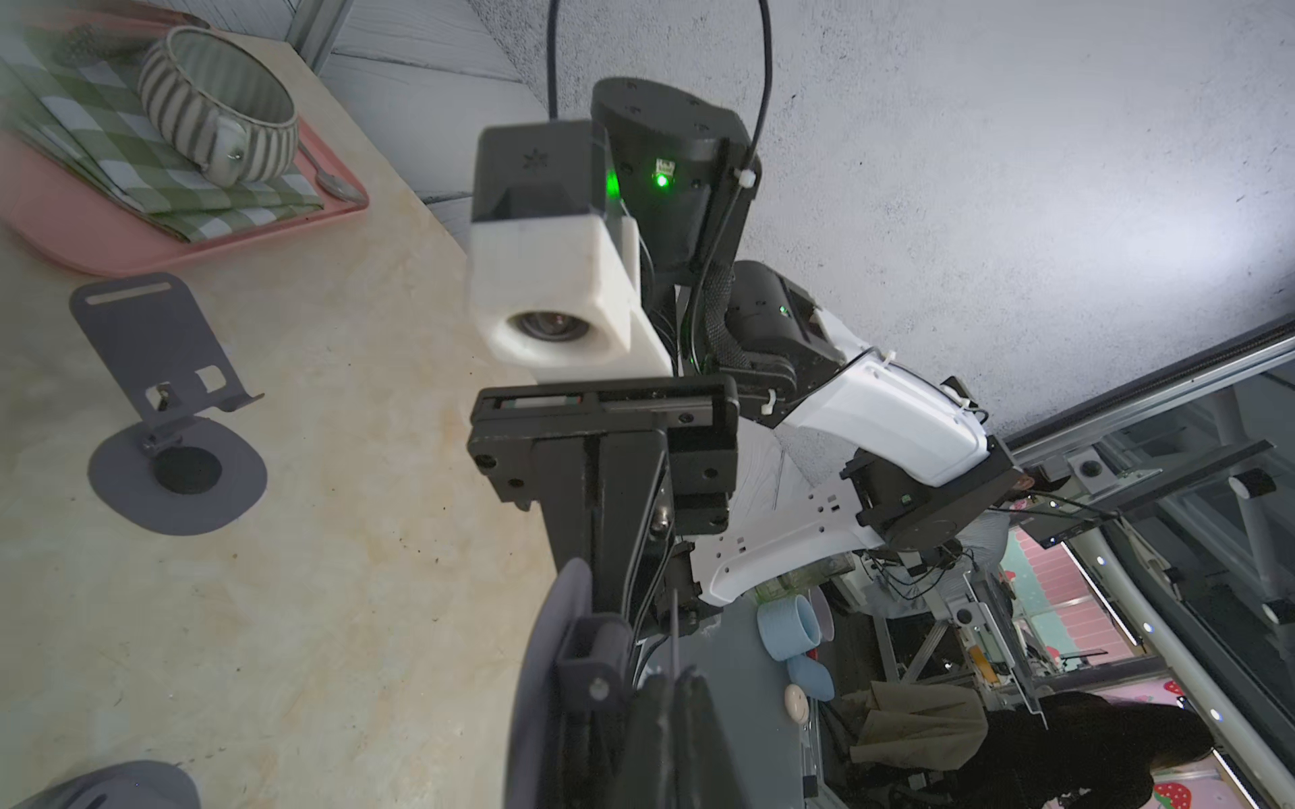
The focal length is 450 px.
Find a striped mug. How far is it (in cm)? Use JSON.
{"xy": [218, 105], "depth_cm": 36.9}
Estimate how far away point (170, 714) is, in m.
0.270
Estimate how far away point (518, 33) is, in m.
0.561
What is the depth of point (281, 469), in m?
0.371
